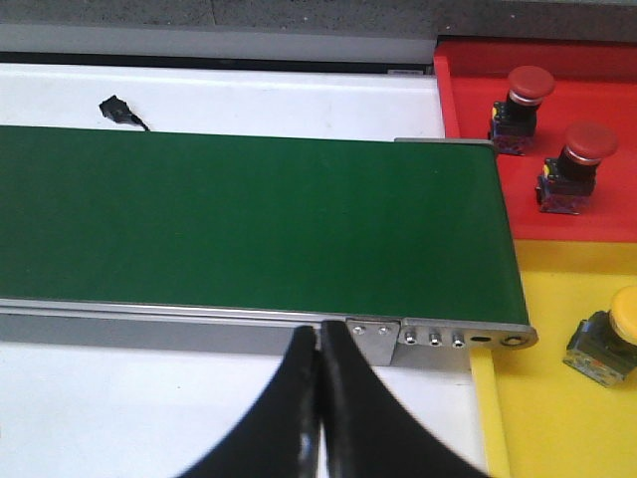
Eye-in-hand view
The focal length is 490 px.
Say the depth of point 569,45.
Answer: Roughly 0.488 m from the viewpoint.
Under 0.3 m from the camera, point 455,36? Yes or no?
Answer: no
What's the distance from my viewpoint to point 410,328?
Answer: Estimated at 0.293 m.
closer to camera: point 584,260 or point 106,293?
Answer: It looks like point 106,293 is nearer.
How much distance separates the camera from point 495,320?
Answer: Somewhere near 0.292 m.
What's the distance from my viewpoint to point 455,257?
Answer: Approximately 0.319 m.
